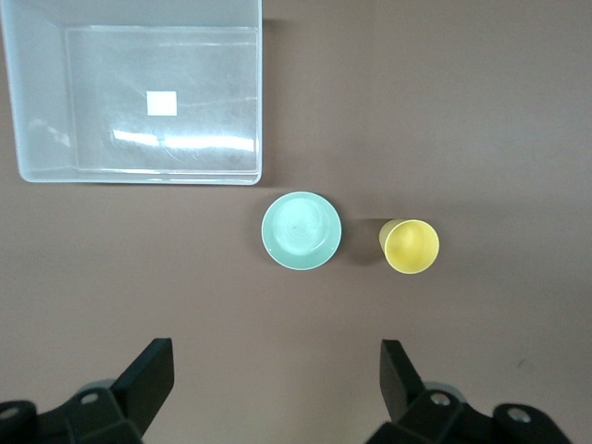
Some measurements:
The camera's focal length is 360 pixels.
Q1. Turning the image 90 degrees counterclockwise, in which half would the cup land, top or bottom?
A1. top

Q2. If the arm jogs its gripper a bit to the left in the camera image, does that move it toward or away from the cup?
A2. away from

